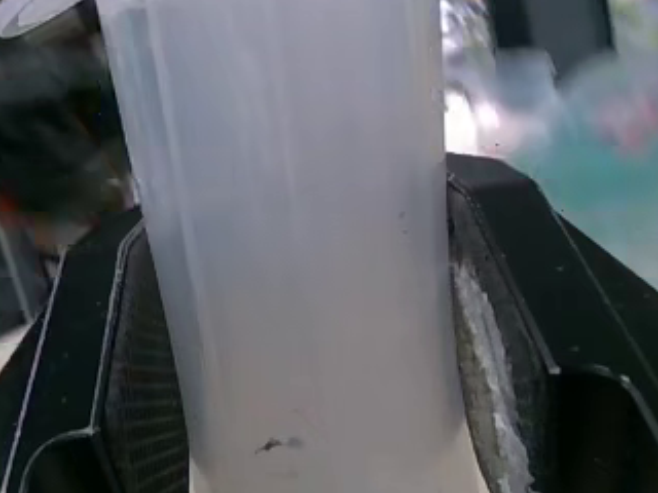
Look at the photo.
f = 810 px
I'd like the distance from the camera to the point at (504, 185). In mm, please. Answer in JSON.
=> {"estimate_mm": 82}
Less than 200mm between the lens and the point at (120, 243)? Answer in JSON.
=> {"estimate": true}
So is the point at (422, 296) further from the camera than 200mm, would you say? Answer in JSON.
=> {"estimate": false}
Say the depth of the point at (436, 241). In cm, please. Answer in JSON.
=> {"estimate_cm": 8}
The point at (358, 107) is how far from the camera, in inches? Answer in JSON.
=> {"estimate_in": 3}
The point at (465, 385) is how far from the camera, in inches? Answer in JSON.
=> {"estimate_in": 3}
